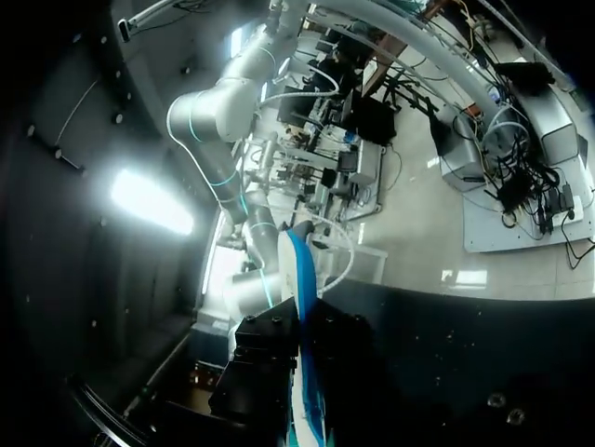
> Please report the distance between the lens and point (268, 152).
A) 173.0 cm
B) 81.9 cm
A)
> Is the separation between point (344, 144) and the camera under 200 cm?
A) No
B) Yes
A)
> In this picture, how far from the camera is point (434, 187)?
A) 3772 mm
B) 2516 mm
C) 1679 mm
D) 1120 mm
D)
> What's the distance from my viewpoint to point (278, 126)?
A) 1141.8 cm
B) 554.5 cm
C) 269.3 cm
B)
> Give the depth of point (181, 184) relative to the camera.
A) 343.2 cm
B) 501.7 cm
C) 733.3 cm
A)
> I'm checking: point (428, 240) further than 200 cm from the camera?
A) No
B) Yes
A)
